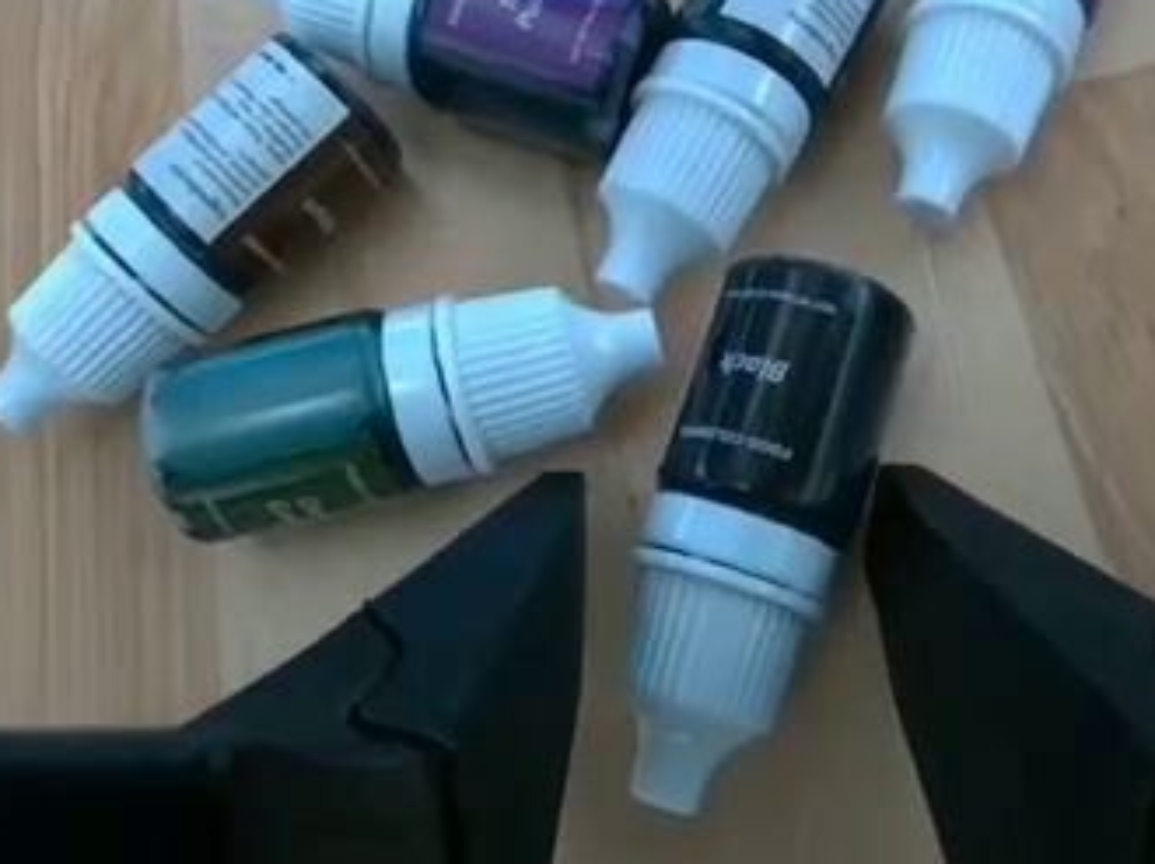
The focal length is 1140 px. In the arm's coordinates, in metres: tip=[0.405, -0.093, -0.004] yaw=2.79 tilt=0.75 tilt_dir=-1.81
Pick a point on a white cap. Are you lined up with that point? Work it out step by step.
White cap: pixel (995, 19)
Going straight down, the gripper lands at: (739, 526)
Gap right in the image: about 0.026 m
Gap up in the image: about 0.045 m
Image right, in the arm's axes = (cos(yaw), sin(yaw)) = (cos(2.79), sin(2.79)) = (-0.939, 0.344)
Image up, in the arm's axes = (-sin(yaw), cos(yaw)) = (-0.344, -0.939)
Move = gap right * image right + gap up * image up = 0.026 * (-0.939, 0.344) + 0.045 * (-0.344, -0.939) = (-0.040, -0.033) m
Goal = tip + move = (0.405, -0.093) + (-0.040, -0.033) = (0.365, -0.126) m
Distance to move = sqrt((-0.040)^2 + (-0.033)^2) = 0.052 m
Lined up (within 0.02 m)? 0.052 >= 0.02, so no
